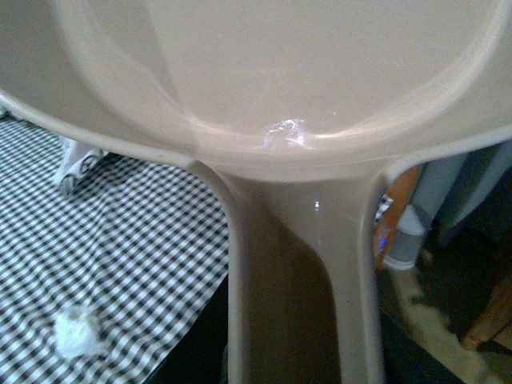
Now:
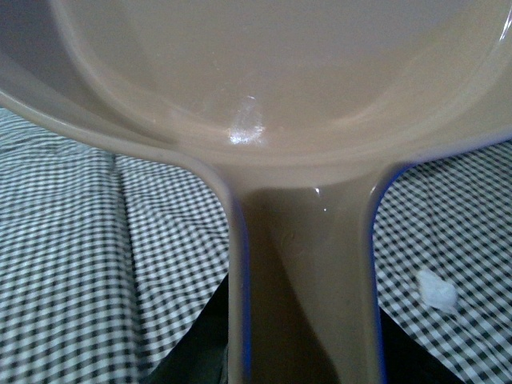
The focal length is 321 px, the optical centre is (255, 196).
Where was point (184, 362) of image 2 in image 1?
on the gripper
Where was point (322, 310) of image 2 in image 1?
moved
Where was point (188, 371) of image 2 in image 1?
on the gripper
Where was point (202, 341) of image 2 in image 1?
on the gripper
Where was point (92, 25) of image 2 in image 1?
out of view
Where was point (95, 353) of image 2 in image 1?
on the gripper
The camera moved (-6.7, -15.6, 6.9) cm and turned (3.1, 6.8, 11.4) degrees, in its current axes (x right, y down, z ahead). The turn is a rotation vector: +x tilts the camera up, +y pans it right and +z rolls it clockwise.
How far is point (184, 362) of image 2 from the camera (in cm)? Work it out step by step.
Match in image 1: it moves with the camera, so can't triangulate
Depth ≈ 6.4 cm
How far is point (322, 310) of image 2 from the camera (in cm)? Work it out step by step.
Match in image 1: it moved, so can't triangulate
Depth ≈ 7.3 cm
